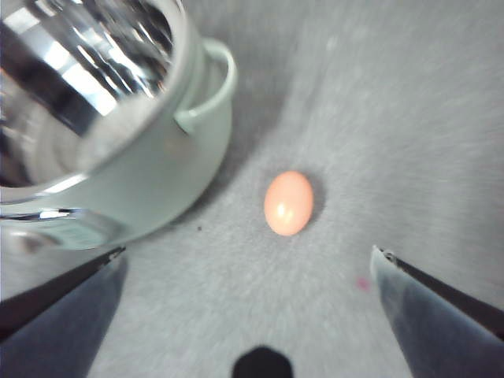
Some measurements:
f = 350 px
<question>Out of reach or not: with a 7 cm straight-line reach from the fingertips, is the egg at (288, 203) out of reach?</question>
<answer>Yes</answer>
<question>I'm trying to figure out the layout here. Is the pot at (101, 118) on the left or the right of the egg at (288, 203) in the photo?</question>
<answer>left</answer>
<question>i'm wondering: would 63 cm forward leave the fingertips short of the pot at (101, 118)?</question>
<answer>No</answer>
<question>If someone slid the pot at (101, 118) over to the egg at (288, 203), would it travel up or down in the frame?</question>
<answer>down</answer>
